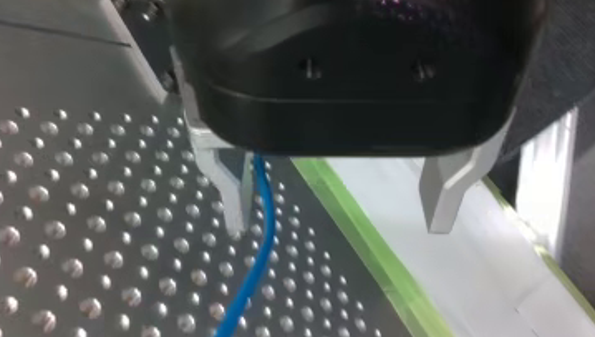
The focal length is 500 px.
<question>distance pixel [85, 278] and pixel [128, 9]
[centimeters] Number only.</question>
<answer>23.4</answer>
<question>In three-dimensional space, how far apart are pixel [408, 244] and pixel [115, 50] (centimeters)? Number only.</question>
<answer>27.9</answer>
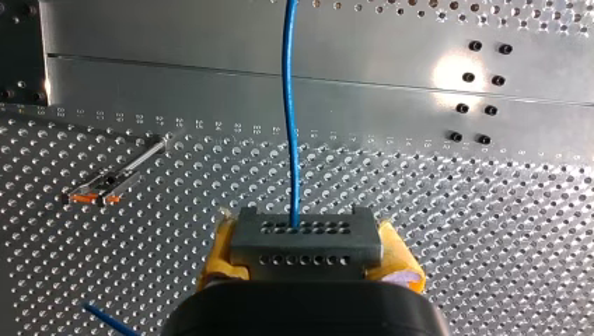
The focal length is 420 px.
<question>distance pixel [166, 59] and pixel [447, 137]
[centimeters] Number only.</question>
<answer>29.6</answer>
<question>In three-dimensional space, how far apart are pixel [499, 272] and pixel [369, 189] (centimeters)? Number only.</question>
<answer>18.6</answer>
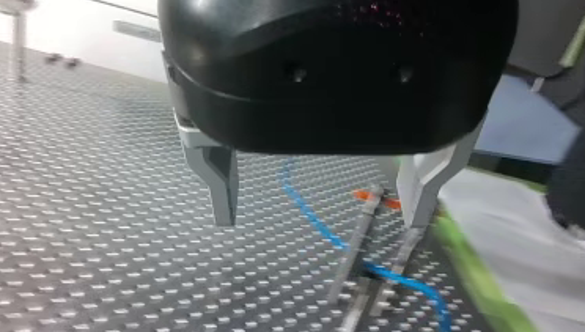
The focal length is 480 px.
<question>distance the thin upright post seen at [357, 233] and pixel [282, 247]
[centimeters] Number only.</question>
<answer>24.8</answer>
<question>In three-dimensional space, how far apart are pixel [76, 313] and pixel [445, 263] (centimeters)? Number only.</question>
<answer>36.5</answer>
